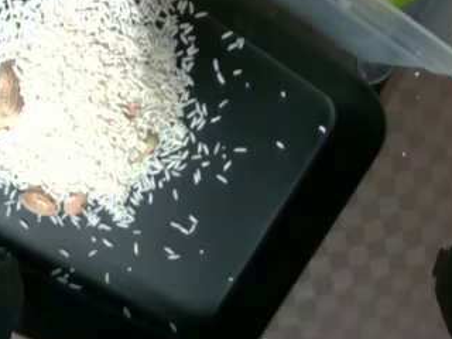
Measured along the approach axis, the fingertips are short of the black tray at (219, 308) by 118 millimeters.
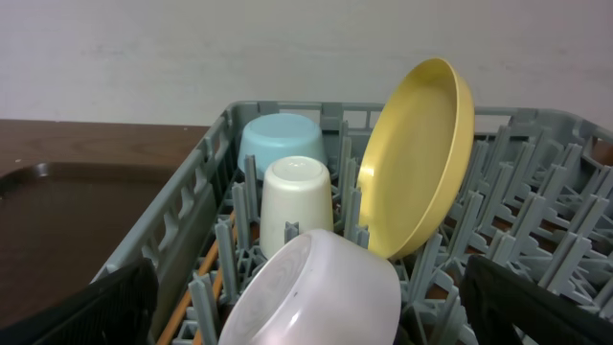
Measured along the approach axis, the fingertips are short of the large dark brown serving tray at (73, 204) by 274 millimeters.
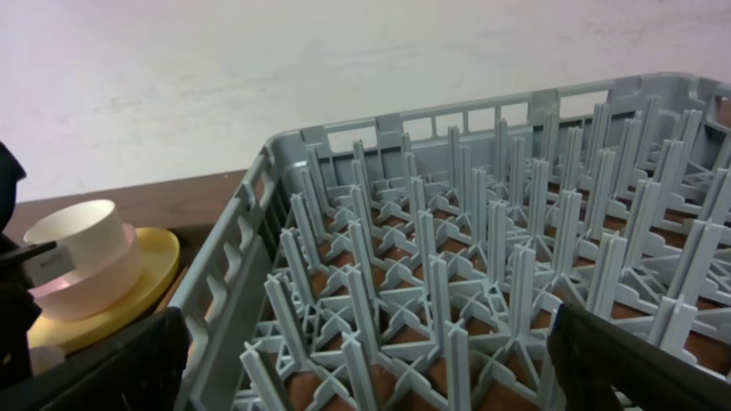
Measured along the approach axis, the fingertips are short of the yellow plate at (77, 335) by 177 millimeters.
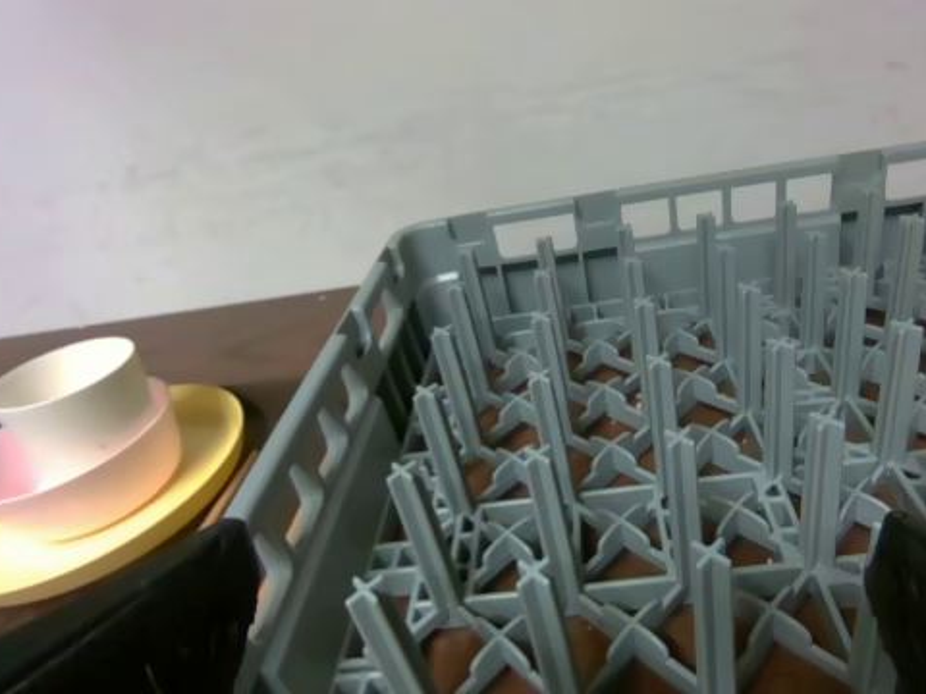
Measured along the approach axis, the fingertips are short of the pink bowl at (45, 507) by 198 millimeters.
